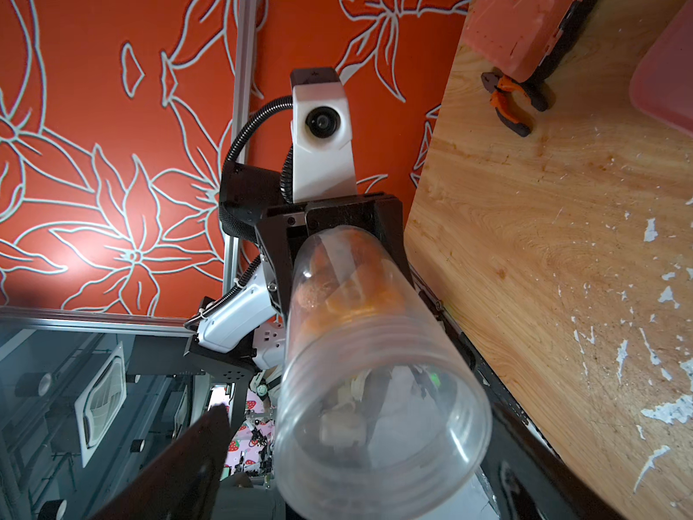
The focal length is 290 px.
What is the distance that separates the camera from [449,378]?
0.074 meters

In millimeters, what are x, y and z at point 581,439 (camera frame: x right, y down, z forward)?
(236, 167, 288)

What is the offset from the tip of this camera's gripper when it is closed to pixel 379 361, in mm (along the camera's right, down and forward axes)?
(4, -25, -22)

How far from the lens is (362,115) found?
664mm

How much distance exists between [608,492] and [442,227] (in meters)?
0.411

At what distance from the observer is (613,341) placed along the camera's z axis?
26.9 centimetres

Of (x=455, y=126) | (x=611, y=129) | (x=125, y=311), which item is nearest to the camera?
(x=611, y=129)

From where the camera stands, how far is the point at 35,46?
0.524 metres

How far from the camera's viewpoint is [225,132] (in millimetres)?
631

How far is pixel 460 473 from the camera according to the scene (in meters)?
0.079

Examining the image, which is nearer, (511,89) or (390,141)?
(511,89)

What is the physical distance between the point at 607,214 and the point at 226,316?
47.0 centimetres

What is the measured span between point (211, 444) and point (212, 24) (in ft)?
2.273

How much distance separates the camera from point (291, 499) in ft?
0.258

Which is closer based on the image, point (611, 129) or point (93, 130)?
point (611, 129)

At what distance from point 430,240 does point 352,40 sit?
1.393 feet

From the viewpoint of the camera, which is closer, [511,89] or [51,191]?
[511,89]

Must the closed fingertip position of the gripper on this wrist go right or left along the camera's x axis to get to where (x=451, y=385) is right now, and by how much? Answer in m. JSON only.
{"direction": "right", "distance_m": 0.023}

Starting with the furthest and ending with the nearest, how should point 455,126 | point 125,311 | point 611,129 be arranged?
point 125,311, point 455,126, point 611,129

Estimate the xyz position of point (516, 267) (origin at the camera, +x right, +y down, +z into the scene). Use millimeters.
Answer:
(232, 9, 389)

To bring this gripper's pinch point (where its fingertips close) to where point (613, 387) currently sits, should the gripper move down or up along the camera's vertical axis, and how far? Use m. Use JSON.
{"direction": "down", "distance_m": 0.062}

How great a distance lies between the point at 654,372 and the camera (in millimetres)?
238

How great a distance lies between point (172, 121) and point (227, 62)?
0.523 ft

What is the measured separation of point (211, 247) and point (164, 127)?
0.260 m

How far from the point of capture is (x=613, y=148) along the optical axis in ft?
0.940

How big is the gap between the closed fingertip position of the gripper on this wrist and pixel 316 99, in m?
0.147

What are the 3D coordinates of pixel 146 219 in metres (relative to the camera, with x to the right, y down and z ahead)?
(-0.454, -0.087, 0.675)
